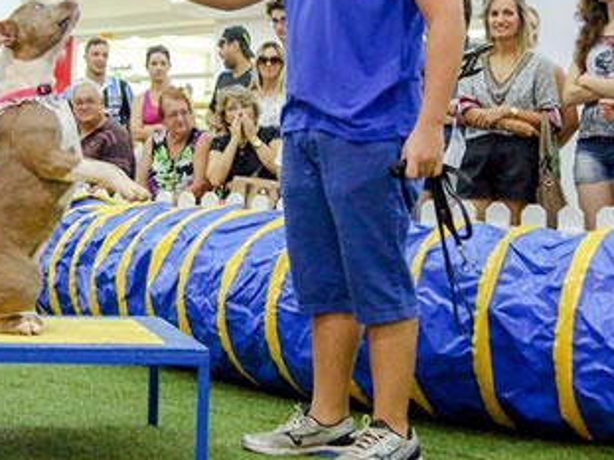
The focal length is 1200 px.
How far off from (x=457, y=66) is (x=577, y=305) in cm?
93

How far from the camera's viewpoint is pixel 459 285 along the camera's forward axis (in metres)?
3.64

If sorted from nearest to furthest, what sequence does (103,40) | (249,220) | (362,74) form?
1. (362,74)
2. (249,220)
3. (103,40)

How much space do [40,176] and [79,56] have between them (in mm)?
20791

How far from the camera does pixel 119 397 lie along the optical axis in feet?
12.9

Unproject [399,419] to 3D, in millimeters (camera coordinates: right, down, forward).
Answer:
(225, 468, 3056)

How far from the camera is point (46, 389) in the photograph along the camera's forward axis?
399 cm

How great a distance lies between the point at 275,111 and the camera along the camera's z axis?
642cm

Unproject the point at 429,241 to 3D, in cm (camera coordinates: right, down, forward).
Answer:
(38, 4, 386)

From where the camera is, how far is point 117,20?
19191 millimetres

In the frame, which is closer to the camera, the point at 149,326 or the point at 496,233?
the point at 149,326

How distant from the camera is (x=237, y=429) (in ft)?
11.6

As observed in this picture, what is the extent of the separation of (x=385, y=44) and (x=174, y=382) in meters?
1.87

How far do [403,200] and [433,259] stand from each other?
2.50 feet

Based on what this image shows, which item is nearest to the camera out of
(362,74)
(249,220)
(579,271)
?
(362,74)

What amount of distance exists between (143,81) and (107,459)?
20767 millimetres

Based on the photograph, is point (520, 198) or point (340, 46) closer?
point (340, 46)

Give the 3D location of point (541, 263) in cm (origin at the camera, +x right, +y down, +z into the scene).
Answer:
(68, 9, 362)

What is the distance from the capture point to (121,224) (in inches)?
198

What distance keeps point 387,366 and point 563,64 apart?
18.6 ft

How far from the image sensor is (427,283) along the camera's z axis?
3708 mm

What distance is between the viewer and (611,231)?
375cm

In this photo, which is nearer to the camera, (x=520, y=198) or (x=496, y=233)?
(x=496, y=233)
